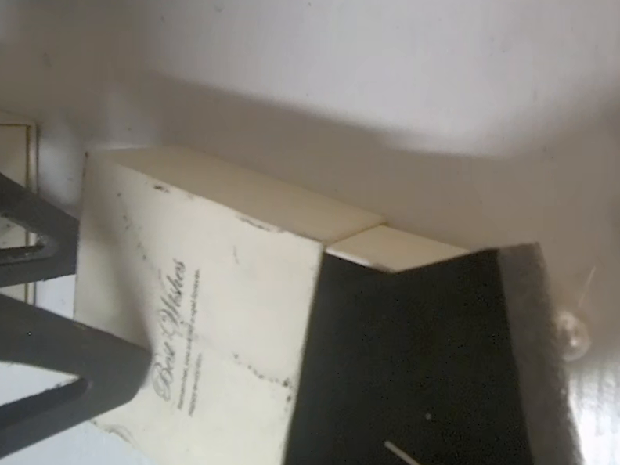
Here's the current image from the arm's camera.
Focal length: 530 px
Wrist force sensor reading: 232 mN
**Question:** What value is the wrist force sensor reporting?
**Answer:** The wrist force sensor is reporting 232 mN.

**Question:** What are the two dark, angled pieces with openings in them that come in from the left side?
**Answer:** They are the fingers of the gripper.

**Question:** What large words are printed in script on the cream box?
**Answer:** Best Wishes

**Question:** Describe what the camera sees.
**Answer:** A cream box with script lettering and scuffed edges sits against a pale surface, with a black panel beside it that has a grey edge. Two dark gripper fingers reach in from the left, close to the box. Part of another cream item with a thin border shows at the left edge.

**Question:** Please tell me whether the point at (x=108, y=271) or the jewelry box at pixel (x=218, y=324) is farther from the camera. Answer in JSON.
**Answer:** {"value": "point at (x=108, y=271)"}

